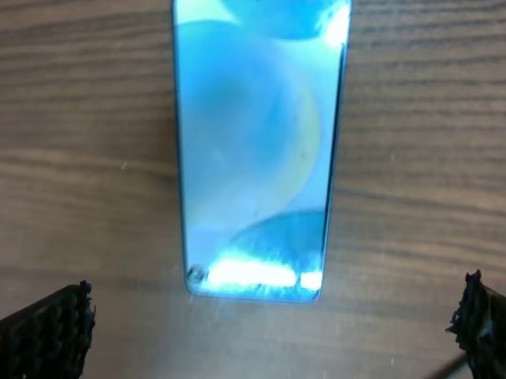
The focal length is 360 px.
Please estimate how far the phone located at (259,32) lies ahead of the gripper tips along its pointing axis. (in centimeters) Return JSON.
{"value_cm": 9.5}
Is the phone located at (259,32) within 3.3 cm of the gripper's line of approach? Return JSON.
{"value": false}
